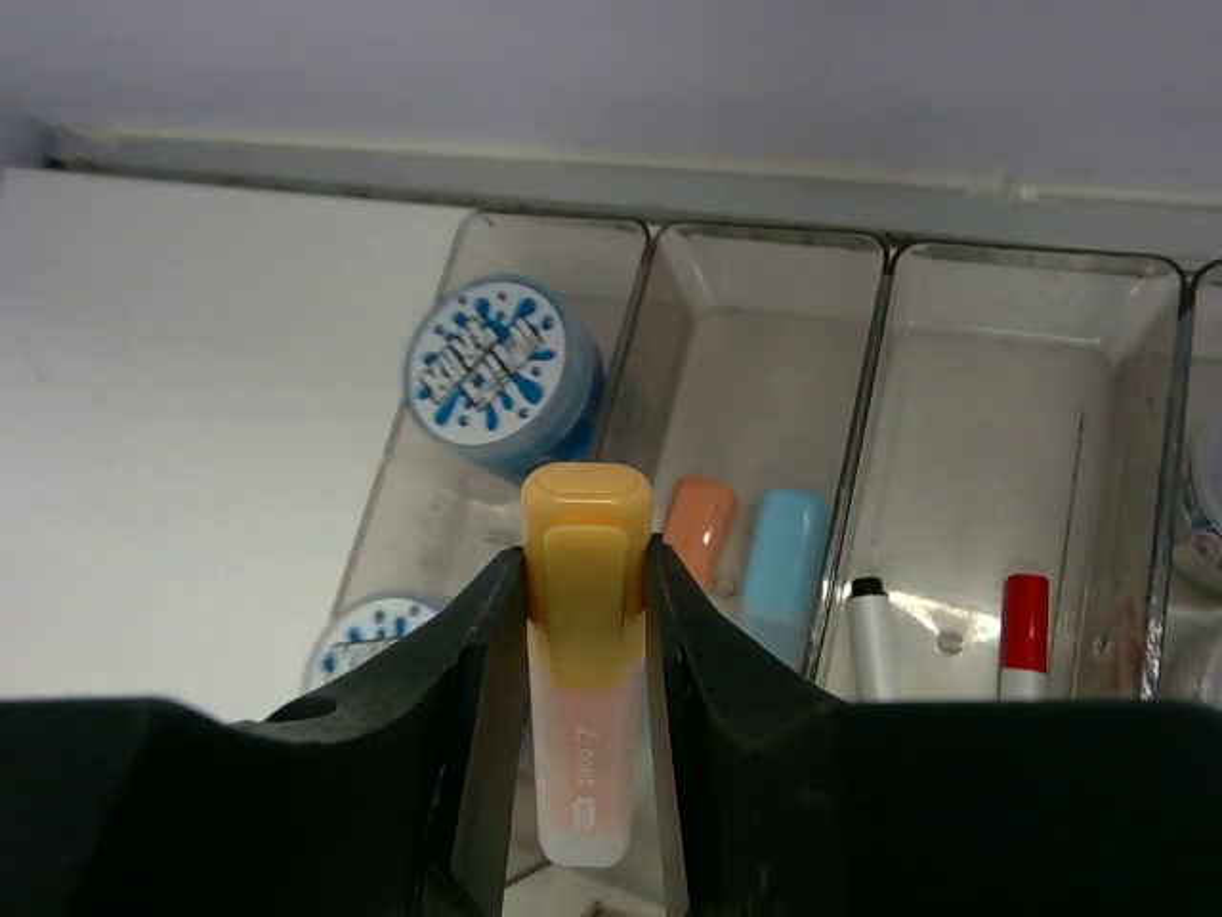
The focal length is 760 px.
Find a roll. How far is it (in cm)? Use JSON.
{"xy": [501, 373], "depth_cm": 24.2}
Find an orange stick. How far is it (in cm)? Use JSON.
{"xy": [701, 526], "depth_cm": 26.5}
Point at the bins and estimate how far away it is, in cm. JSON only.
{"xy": [863, 440], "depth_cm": 26.9}
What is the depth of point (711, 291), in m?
0.295
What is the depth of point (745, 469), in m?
0.278
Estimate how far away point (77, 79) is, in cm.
45.2
